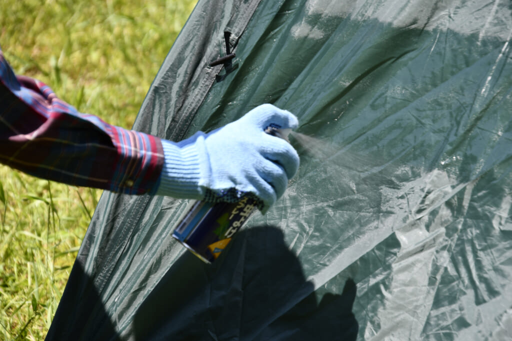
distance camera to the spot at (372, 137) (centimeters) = 96.9
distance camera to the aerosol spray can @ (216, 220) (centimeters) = 90.7
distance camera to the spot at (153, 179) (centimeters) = 87.3
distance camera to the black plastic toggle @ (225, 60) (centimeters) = 103.1
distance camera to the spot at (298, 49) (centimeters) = 101.1
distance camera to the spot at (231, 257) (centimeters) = 102.2
